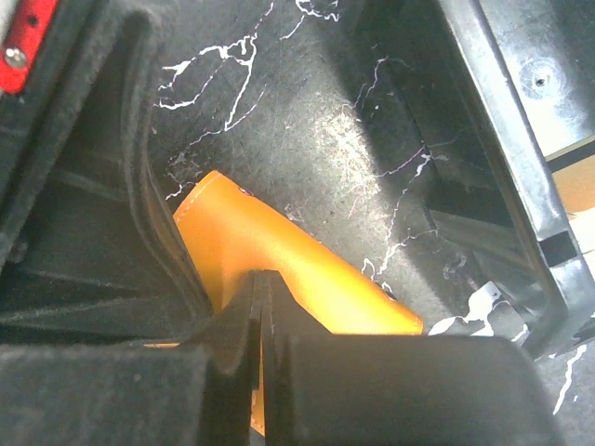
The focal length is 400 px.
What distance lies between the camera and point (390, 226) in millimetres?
176

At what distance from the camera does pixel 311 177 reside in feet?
0.572

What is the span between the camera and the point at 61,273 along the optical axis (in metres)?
0.095

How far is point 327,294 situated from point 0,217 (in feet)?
0.369

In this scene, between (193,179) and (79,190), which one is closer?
(79,190)

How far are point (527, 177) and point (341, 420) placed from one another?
86 millimetres

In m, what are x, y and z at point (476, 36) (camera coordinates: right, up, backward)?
(0.040, 0.042, -0.093)

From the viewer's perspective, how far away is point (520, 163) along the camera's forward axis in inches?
3.77

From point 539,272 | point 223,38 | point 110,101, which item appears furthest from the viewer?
point 223,38

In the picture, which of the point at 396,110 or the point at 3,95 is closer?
the point at 3,95

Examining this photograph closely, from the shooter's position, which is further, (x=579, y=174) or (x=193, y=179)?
(x=193, y=179)

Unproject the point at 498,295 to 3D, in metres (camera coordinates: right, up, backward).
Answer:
(0.087, -0.032, -0.179)

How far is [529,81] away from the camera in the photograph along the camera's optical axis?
6.69 inches

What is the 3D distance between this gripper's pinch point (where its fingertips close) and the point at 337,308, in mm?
30

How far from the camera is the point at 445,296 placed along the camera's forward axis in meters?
0.180

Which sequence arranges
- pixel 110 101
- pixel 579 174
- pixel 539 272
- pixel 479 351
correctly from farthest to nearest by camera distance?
pixel 579 174 > pixel 539 272 > pixel 110 101 > pixel 479 351

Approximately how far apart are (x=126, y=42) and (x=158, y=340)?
0.099 m

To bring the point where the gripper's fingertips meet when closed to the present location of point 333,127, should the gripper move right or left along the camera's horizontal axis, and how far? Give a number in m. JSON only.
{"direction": "right", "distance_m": 0.028}

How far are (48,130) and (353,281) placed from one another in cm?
12.3

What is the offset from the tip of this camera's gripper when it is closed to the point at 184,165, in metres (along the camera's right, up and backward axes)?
(-0.037, 0.046, -0.025)

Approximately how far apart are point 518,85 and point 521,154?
0.304 feet

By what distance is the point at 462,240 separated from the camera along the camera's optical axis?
0.158 metres

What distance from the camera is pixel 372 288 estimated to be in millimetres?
162

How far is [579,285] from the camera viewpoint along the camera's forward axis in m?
0.100

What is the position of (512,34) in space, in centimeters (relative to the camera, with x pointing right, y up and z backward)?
(8.6, 7.6, -16.8)

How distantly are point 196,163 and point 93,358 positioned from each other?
15.0cm

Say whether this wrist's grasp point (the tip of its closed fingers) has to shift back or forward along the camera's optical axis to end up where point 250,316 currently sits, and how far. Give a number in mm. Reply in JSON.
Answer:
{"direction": "back", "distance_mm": 52}
